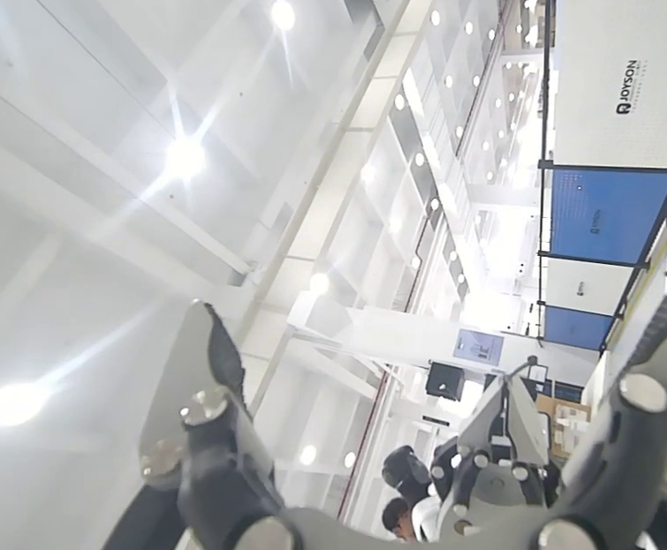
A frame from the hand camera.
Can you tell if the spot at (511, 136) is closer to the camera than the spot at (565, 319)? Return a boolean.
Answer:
False
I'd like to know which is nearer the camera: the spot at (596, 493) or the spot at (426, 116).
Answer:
The spot at (596, 493).
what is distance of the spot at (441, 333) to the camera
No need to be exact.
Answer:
4.1m.
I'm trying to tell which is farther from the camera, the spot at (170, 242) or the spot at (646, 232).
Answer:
The spot at (170, 242).
